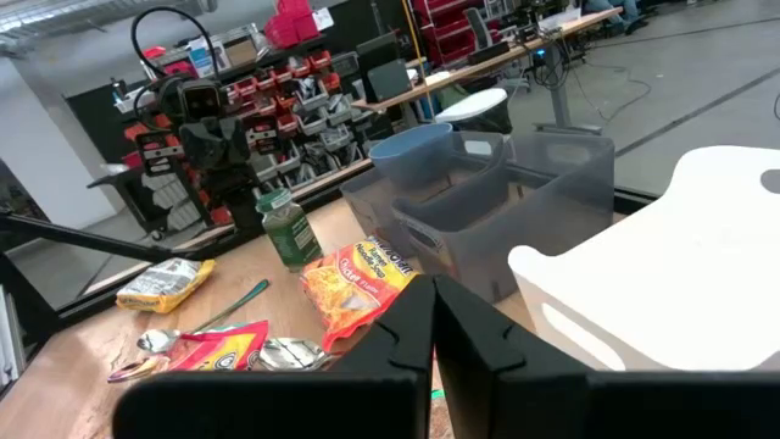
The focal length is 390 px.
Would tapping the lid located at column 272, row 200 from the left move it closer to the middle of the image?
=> yes
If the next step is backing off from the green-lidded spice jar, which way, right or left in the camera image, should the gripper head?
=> right
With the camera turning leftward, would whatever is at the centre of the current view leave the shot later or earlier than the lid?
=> earlier
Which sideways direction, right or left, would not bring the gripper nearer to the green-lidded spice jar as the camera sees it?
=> right
